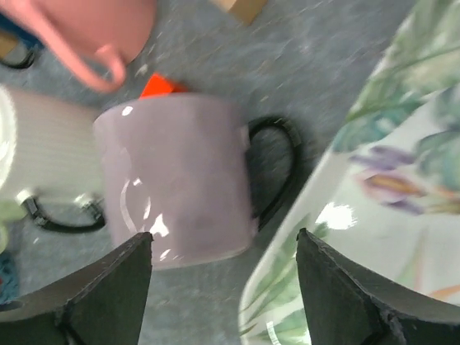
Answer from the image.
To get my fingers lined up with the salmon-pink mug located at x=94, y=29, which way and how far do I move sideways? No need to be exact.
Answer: I'd say 4 inches left.
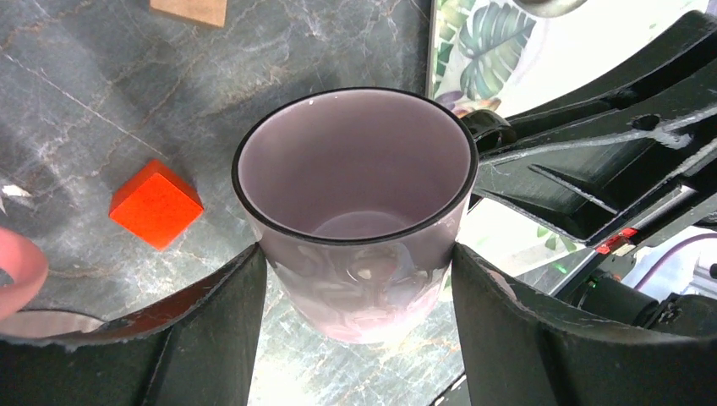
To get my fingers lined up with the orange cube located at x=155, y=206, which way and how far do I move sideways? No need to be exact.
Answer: I'd say 3 inches left.
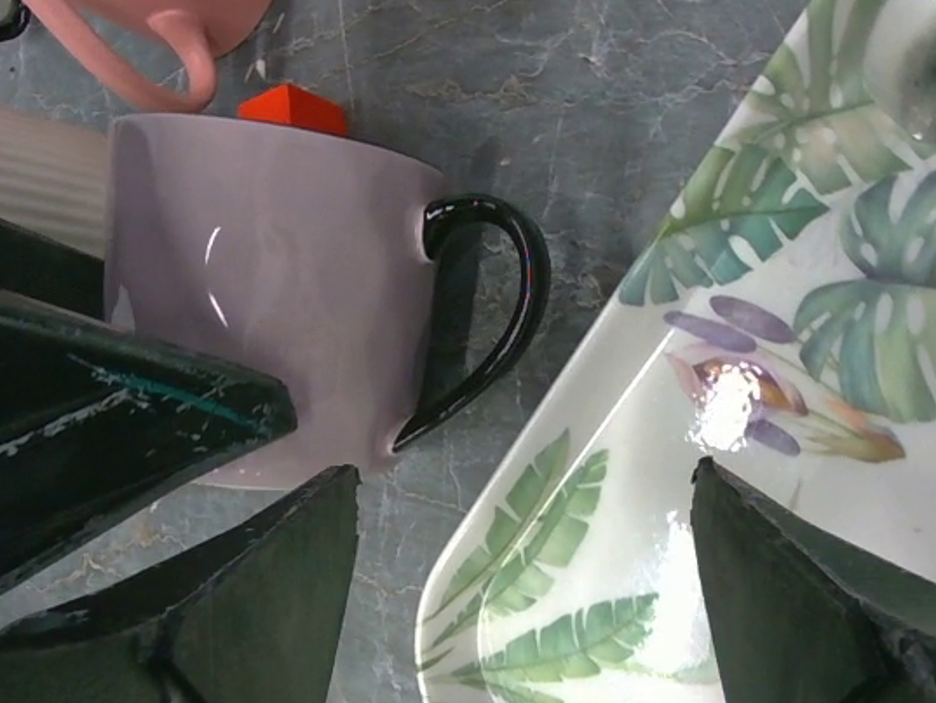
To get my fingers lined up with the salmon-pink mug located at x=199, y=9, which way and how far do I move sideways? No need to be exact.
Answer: I'd say 5 inches left.
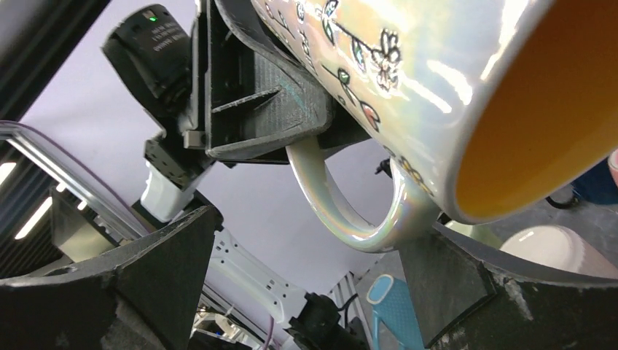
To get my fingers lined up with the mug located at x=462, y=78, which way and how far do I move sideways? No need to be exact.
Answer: I'd say 1 inch right.
